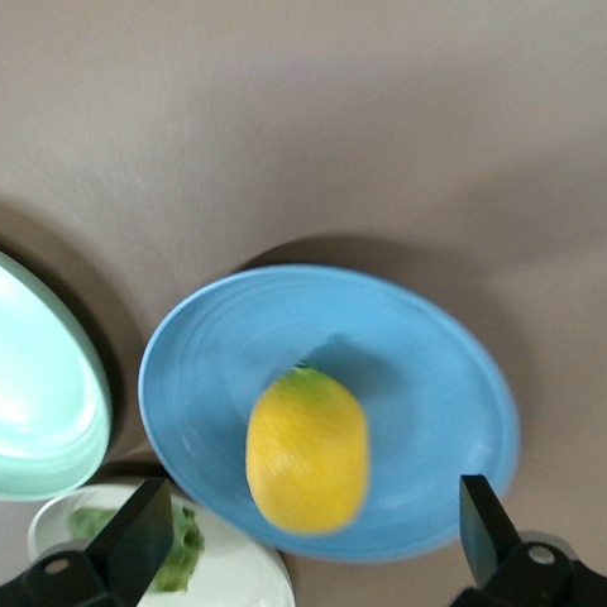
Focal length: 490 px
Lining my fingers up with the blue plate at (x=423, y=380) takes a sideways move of 2.0 inches to the right.
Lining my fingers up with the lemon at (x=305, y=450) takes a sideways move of 0.4 inches to the left.
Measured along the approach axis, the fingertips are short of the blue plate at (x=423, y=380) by 3.8 inches.
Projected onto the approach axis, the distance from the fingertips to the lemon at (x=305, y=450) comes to 2.7 inches.
